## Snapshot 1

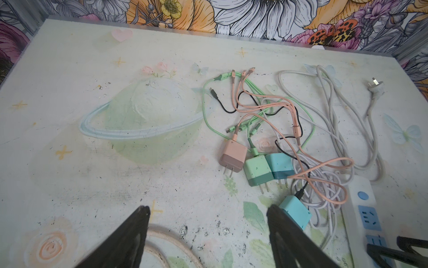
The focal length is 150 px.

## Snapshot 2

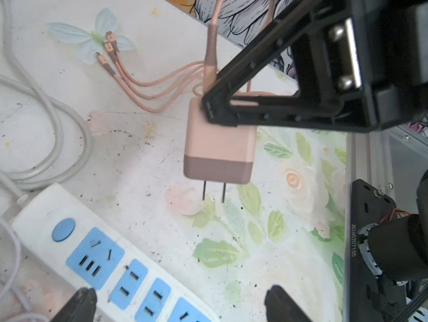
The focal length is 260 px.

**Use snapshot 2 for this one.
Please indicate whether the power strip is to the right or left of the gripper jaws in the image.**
left

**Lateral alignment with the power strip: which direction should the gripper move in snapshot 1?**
right

